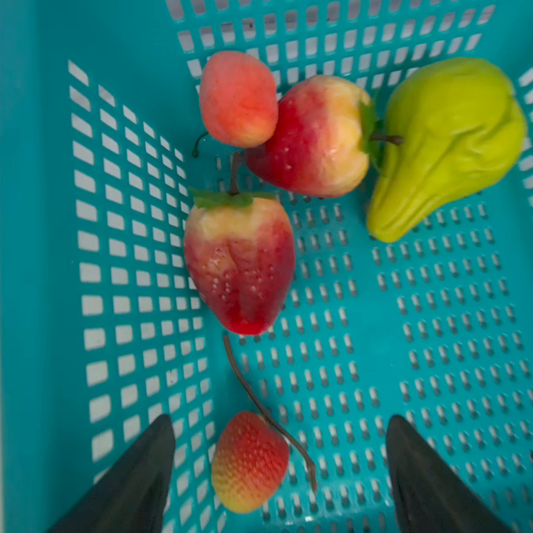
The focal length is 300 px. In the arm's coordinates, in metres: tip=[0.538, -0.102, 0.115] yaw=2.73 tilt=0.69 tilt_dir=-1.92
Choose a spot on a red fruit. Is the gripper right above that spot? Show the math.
Red fruit: pixel (253, 452)
Going straight down, the gripper lands at: (286, 389)
Error right in the image ~ -0.017 m
Error up in the image ~ -0.025 m
Image right, in the arm's axes = (cos(yaw), sin(yaw)) = (cos(2.73), sin(2.73)) = (-0.916, 0.400)
Image up, in the arm's axes = (-sin(yaw), cos(yaw)) = (-0.400, -0.916)
Move = error right * image right + error up * image up = -0.017 * (-0.916, 0.400) + (-0.025) * (-0.400, -0.916) = (0.026, 0.016) m
Goal = tip + move = (0.538, -0.102) + (0.026, 0.016) = (0.564, -0.086) m
Length of the move = sqrt(0.026**2 + 0.016**2) = 0.031 m
Lined up (within 0.02 m)? 0.031 >= 0.02, so no
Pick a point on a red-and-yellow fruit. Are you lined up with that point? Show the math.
Red-and-yellow fruit: pixel (312, 160)
Going straight down, the gripper lands at: (286, 389)
Error right in the image ~ 0.015 m
Error up in the image ~ 0.109 m
Image right, in the arm's axes = (cos(yaw), sin(yaw)) = (cos(2.73), sin(2.73)) = (-0.916, 0.400)
Image up, in the arm's axes = (-sin(yaw), cos(yaw)) = (-0.400, -0.916)
Move = error right * image right + error up * image up = 0.015 * (-0.916, 0.400) + 0.109 * (-0.400, -0.916) = (-0.057, -0.094) m
Goal = tip + move = (0.538, -0.102) + (-0.057, -0.094) = (0.481, -0.196) m
Length of the move = sqrt((-0.057)**2 + (-0.094)**2) = 0.110 m
Lined up (within 0.02 m)? 0.110 >= 0.02, so no
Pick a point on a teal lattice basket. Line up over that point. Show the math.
Teal lattice basket: pixel (526, 328)
Going straight down, the gripper lands at: (286, 389)
Error right in the image ~ 0.139 m
Error up in the image ~ 0.032 m
Image right, in the arm's axes = (cos(yaw), sin(yaw)) = (cos(2.73), sin(2.73)) = (-0.916, 0.400)
Image up, in the arm's axes = (-sin(yaw), cos(yaw)) = (-0.400, -0.916)
Move = error right * image right + error up * image up = 0.139 * (-0.916, 0.400) + 0.032 * (-0.400, -0.916) = (-0.140, 0.026) m
Goal = tip + move = (0.538, -0.102) + (-0.140, 0.026) = (0.398, -0.076) m
Length of the move = sqrt((-0.140)**2 + 0.026**2) = 0.142 m
Already lined up (within 0.02 m)? 0.142 >= 0.02, so no
